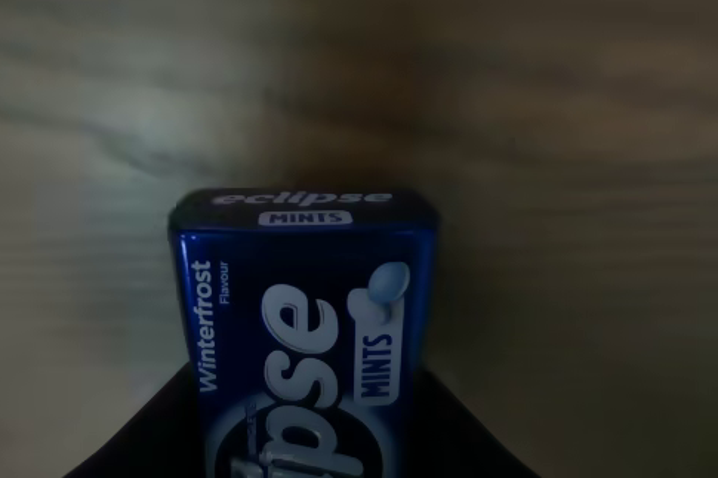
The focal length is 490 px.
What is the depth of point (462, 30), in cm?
12.3
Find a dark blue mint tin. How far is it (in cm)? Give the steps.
Pixel: (307, 262)
Edge pixels: (185, 333), (422, 333)
Span in the image = 422 - 185 = 237 px
True span ≈ 3.5 cm
Depth = focal length * true span / span in the image = 490 * 3.5 / 237 = 7.2 cm
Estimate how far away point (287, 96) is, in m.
0.126
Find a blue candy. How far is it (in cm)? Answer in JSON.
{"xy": [388, 280], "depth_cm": 6.9}
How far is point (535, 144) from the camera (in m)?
0.129
